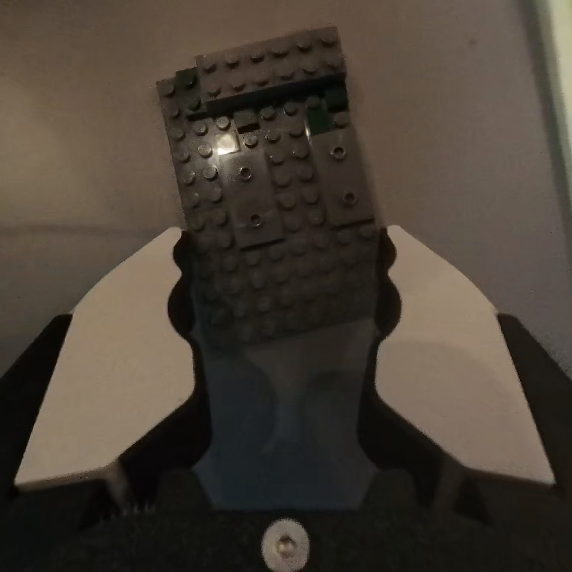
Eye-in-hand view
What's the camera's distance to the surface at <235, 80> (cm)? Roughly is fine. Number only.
13
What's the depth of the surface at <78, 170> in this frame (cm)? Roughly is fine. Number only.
14
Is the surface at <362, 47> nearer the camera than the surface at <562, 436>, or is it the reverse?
surface at <562, 436>
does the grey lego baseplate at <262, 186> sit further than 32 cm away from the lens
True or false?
False.
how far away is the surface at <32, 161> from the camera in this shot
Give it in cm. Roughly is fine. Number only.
14
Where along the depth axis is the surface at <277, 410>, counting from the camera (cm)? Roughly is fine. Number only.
15
